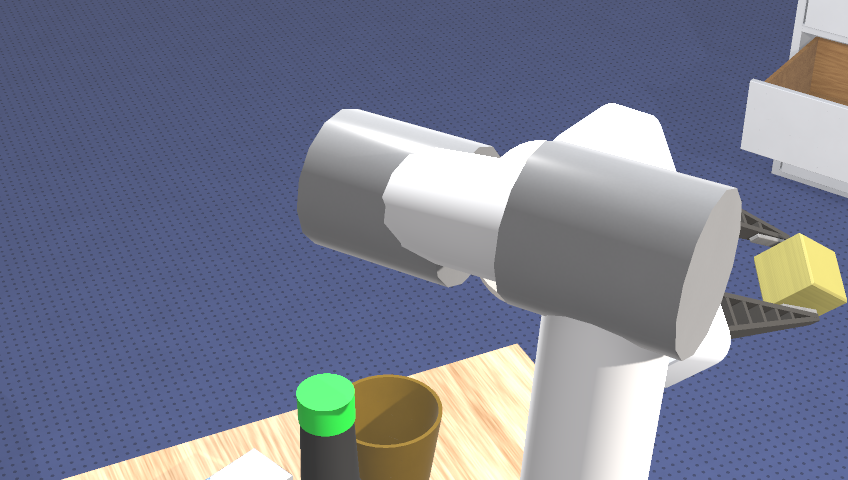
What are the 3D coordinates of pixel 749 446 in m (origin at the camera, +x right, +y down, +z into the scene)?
(0.513, 0.326, 2.205)

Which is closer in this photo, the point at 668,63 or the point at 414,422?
the point at 414,422

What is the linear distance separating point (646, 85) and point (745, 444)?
4.029 feet

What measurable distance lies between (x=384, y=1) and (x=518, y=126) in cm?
73.8

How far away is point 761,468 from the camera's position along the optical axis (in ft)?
7.10

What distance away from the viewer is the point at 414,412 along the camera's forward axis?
1076mm

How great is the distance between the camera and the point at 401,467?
102.2 cm

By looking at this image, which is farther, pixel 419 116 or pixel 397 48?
pixel 397 48

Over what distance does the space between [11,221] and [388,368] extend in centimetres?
88.5

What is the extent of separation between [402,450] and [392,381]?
0.08 m

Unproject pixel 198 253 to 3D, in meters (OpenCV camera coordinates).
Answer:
(-0.429, 0.026, 2.662)

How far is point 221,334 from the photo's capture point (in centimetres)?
245.1

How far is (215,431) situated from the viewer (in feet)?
7.35

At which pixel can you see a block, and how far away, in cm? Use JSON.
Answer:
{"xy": [800, 275], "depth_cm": 70.4}

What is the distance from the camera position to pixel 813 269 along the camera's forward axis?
704 mm

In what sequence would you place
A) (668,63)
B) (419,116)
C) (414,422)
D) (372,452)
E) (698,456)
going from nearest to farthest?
1. (372,452)
2. (414,422)
3. (698,456)
4. (419,116)
5. (668,63)

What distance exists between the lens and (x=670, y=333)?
0.41 metres

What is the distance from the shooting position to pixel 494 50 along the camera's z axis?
11.111 feet
